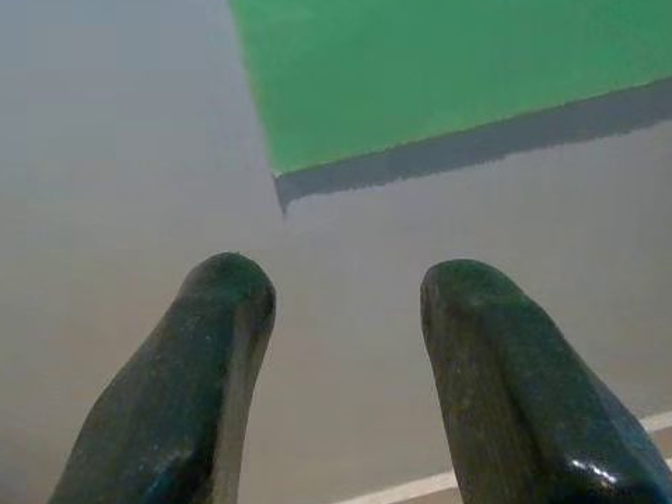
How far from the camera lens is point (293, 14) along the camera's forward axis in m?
0.331

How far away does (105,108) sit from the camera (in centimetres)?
35.0

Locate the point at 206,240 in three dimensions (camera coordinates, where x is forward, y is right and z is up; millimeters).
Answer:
(436, -101, 9)

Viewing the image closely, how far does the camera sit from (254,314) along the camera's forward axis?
0.084 m

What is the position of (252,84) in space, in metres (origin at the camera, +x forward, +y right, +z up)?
(0.357, -0.054, 0.107)

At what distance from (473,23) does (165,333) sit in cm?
34.9

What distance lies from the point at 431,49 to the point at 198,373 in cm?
34.6

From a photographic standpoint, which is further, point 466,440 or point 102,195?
point 102,195

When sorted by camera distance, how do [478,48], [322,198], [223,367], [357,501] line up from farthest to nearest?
[357,501]
[322,198]
[478,48]
[223,367]

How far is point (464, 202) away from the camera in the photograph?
469 millimetres

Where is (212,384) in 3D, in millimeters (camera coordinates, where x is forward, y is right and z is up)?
(62, -14, -15)

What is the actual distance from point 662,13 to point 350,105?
219mm

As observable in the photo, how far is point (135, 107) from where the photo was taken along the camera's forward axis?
0.354m

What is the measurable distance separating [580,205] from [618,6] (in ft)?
0.580

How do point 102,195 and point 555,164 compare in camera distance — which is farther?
point 555,164

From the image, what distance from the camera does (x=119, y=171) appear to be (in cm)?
38.3

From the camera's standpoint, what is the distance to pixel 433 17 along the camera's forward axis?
35.3 cm

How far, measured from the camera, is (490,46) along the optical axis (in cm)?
37.5

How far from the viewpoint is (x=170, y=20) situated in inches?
12.66

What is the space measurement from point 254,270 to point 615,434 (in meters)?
0.055

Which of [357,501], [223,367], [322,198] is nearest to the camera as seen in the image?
[223,367]

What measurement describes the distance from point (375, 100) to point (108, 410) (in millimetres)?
346

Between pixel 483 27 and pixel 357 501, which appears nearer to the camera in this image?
pixel 483 27
